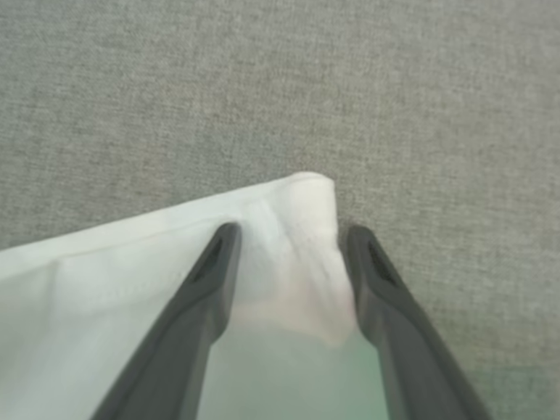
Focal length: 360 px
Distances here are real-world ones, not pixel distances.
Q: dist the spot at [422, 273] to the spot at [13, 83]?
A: 14.5 cm
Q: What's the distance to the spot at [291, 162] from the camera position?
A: 11.4 cm
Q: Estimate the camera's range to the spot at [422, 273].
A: 11.1 cm
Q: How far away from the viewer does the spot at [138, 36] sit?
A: 12.1 cm
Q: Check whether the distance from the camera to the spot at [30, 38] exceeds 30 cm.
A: nope
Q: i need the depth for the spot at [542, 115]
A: 12.2 cm
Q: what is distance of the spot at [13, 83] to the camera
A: 11.5 cm
